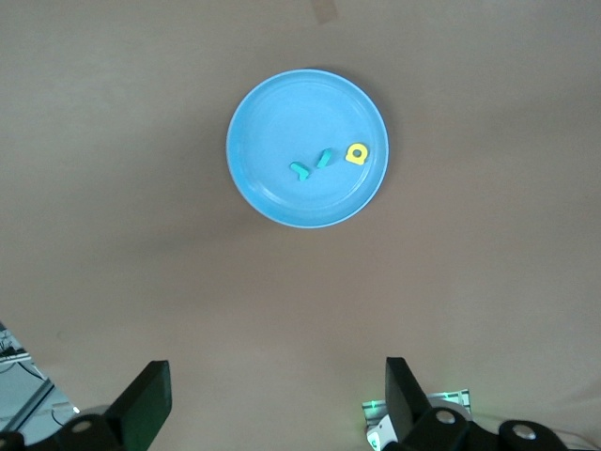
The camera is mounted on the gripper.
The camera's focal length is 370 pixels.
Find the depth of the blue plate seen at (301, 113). 44.1 cm or so.
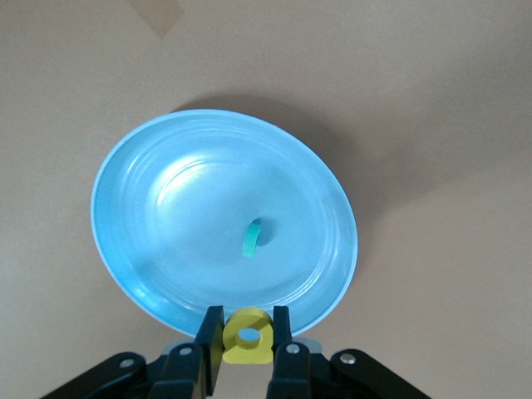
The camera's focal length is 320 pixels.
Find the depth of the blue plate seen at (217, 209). 24.6 cm or so.
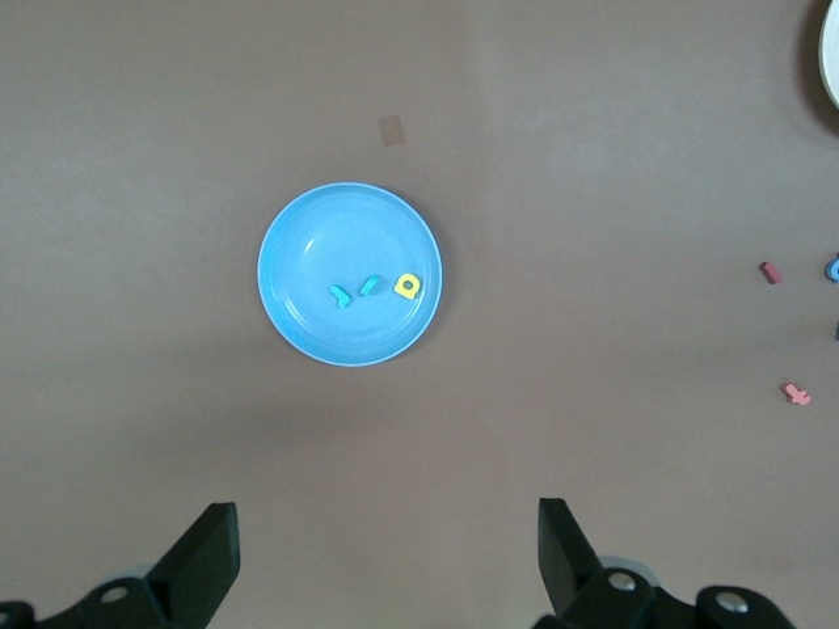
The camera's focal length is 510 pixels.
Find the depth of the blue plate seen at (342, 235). 55.7 cm or so.
